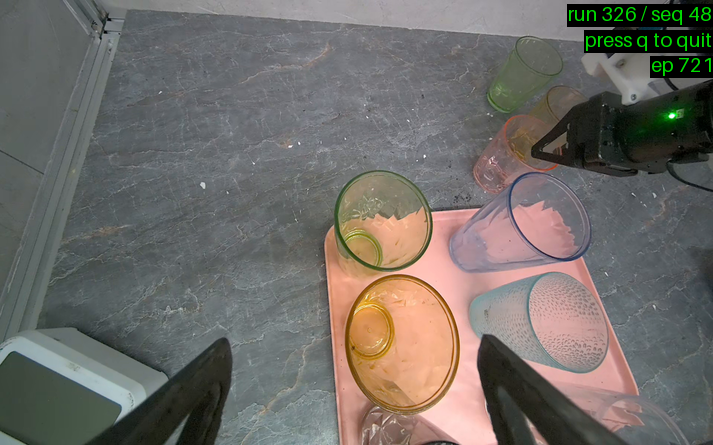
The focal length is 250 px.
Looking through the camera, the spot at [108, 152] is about 13 inches away.
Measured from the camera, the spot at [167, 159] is 14 inches away.
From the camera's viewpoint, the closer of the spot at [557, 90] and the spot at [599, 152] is the spot at [599, 152].
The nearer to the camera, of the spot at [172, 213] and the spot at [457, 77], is the spot at [172, 213].
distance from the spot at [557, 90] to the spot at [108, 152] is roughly 26 inches
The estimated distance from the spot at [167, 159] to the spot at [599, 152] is 20 inches.
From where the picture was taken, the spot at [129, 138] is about 14 inches away.
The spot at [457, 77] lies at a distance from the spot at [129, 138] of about 22 inches.
